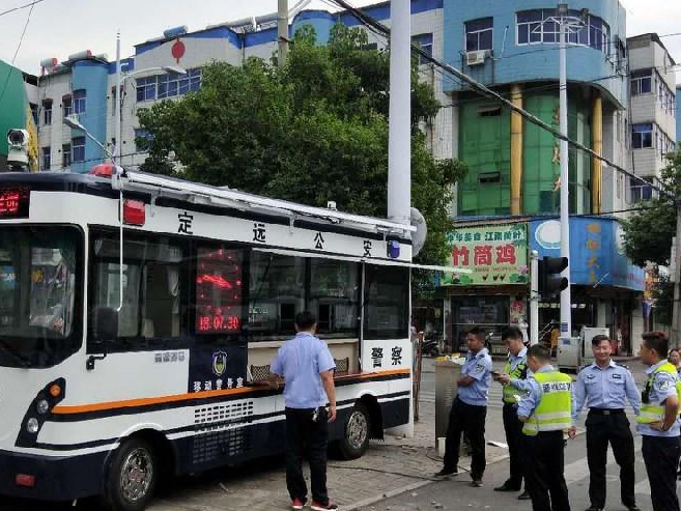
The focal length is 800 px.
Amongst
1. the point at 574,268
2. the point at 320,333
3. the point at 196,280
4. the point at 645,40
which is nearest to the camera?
the point at 196,280

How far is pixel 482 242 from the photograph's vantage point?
37134 millimetres

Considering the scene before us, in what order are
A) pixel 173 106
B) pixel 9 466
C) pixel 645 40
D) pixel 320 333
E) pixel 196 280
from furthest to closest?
pixel 645 40 > pixel 173 106 > pixel 320 333 > pixel 196 280 > pixel 9 466

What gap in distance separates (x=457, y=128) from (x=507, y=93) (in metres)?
3.07

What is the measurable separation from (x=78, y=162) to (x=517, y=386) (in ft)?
143

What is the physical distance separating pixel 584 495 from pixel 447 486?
146 centimetres

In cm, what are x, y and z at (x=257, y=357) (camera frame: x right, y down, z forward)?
(-87, 106, 833)

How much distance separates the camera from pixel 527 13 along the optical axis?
36328 mm

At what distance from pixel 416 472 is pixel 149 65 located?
3783 centimetres

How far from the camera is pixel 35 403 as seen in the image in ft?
20.7

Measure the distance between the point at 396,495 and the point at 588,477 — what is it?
2.84 m

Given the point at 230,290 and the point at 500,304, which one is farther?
the point at 500,304

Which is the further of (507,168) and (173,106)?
(507,168)

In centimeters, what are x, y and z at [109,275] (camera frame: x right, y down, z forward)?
(-193, 16, 665)

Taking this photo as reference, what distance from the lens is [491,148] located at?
38.2 m

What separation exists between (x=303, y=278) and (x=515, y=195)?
97.1 feet

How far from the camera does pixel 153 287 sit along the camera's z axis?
7124 mm

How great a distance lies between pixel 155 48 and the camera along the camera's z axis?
4430 cm

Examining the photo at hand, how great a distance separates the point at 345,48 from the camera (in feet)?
69.9

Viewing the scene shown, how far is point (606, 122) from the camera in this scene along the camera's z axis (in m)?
40.5

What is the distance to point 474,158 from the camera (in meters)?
38.6

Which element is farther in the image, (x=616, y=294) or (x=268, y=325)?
(x=616, y=294)

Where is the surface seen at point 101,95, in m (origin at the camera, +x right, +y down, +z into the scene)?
(-13.68, -9.11, 45.79)
